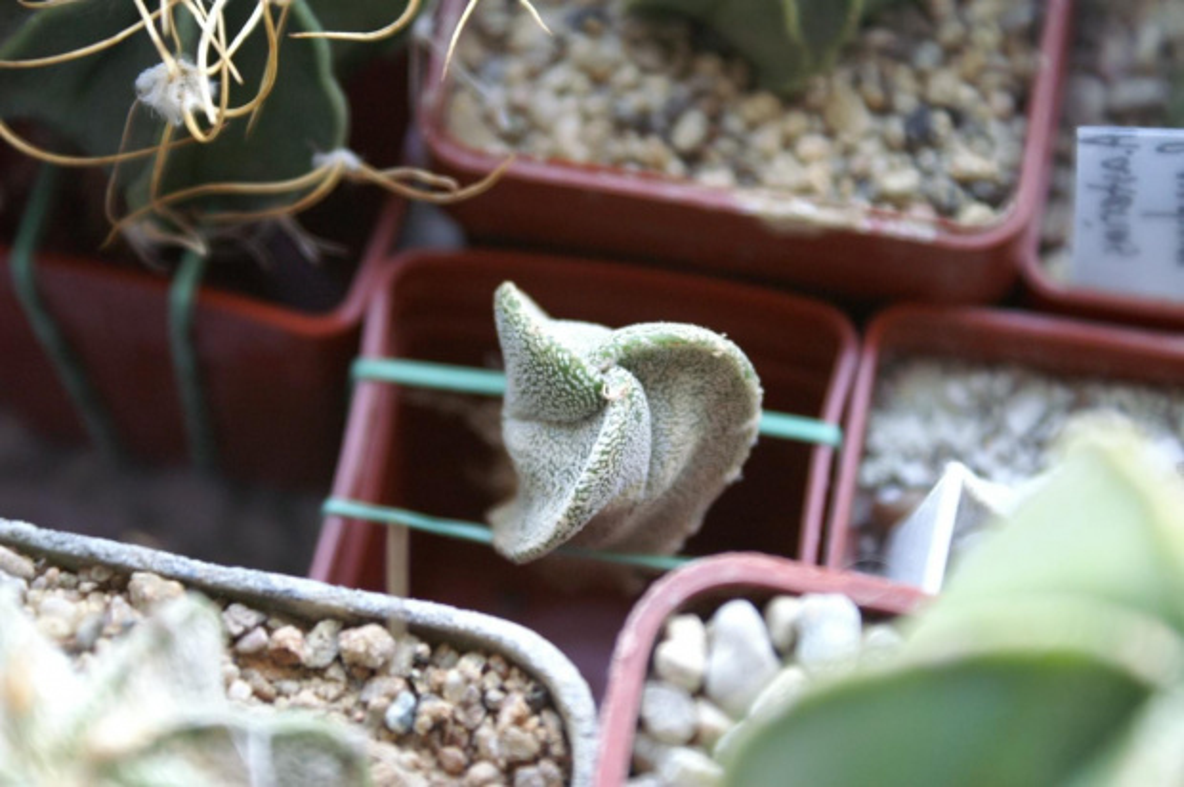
**Question:** distance camera the white speckled cactus located at x=617, y=430
A) 31.4 cm B) 19.7 cm
**Answer:** B)

**Question:** Which one is farther, camera-wise: the red plastic pot located at x=461, y=457 or the small stone located at x=738, y=658?
A) the small stone B) the red plastic pot
**Answer:** B)

**Question:** Please compute the straight-line distance between the small stone located at x=738, y=658 and the white speckled cactus located at x=617, y=430.
**Answer:** 2.6 cm.

**Question:** Depth of the green rubber band located at x=497, y=388 from the viewer?
A) 24.5 cm B) 13.0 cm
**Answer:** A)

**Question:** How far back from the lens is point x=871, y=230?
A) 25.0 cm B) 81.7 cm C) 45.2 cm D) 13.9 cm
**Answer:** A)

